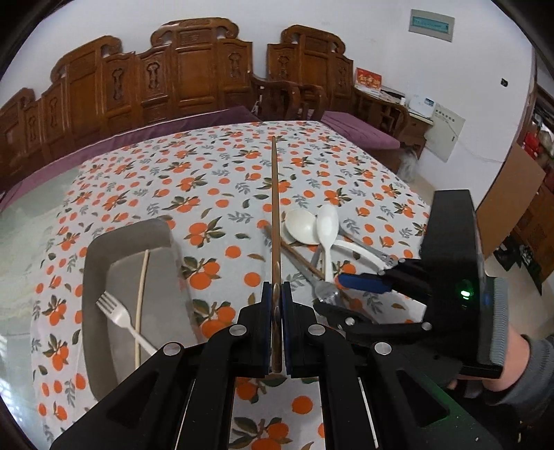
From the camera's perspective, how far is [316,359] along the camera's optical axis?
0.070 m

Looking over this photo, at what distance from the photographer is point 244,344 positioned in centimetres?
7.4

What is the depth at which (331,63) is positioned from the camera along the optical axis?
3.715 feet

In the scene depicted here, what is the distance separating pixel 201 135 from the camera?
542mm

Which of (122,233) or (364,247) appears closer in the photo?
(122,233)

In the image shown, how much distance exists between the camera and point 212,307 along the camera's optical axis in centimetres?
22.5

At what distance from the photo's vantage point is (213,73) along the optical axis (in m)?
0.936

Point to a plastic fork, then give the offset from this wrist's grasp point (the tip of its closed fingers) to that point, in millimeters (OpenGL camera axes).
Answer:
(119, 317), offset (-181, -60, -53)

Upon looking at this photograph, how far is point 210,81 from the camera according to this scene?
37.66 inches

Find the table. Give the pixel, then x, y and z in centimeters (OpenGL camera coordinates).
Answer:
[215, 180], at (-11.9, 10.6, -39.0)

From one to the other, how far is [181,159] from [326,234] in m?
0.374

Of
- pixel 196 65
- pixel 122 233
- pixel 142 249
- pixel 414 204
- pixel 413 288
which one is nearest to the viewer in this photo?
pixel 413 288

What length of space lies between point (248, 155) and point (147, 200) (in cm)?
25.2

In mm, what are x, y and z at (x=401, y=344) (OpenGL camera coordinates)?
(85, -75, -113)

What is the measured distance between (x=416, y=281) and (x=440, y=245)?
114 mm

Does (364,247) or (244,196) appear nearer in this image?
(364,247)

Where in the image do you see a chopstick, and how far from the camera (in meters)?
(139, 304), 0.207 meters

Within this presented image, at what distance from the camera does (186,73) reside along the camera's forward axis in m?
0.870

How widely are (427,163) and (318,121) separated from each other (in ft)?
4.238

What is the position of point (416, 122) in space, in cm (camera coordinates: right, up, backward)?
(106.4, 86.4, -119.8)
